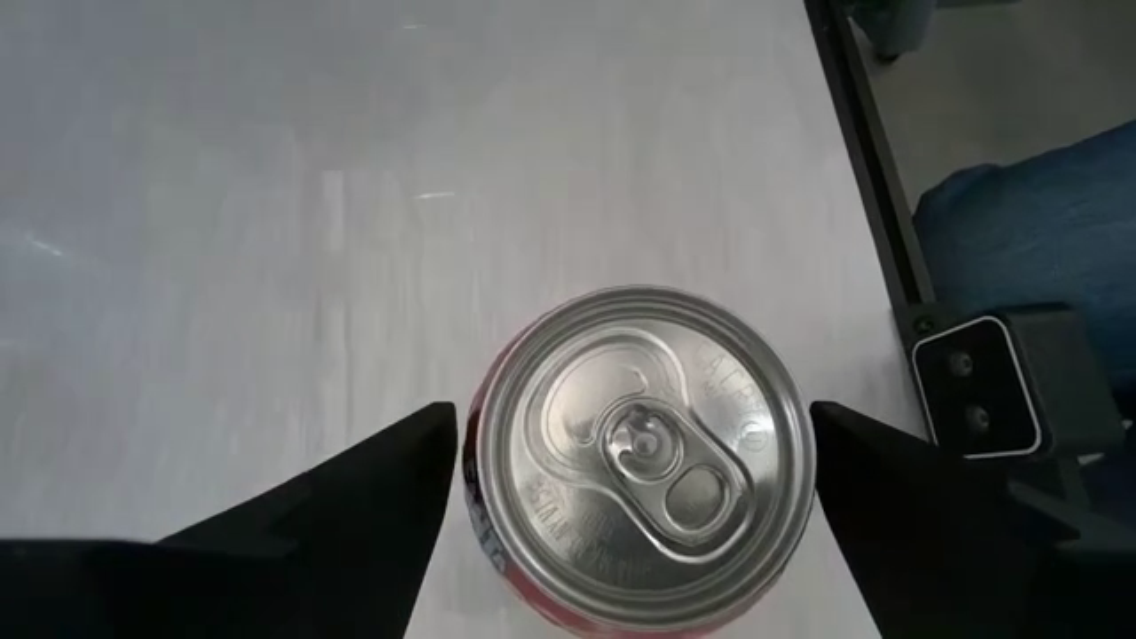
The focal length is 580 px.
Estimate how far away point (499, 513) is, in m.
0.086
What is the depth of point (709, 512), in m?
0.088
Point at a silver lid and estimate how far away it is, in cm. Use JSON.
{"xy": [645, 444], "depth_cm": 9.1}
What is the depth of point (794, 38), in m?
0.270
